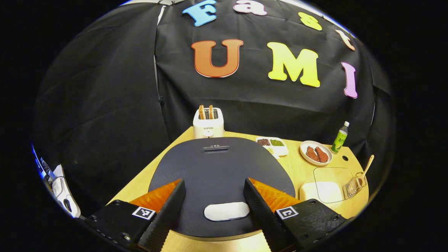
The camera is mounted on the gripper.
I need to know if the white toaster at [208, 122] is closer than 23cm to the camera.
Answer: No
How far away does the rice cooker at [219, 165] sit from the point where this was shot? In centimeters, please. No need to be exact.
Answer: That's 18cm.
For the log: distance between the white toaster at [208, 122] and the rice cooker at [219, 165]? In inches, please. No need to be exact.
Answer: Straight line: 12in.
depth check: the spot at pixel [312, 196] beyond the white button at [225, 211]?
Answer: Yes
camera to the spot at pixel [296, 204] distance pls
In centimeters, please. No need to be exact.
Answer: Looks like 6cm.
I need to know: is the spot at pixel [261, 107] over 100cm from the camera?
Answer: No
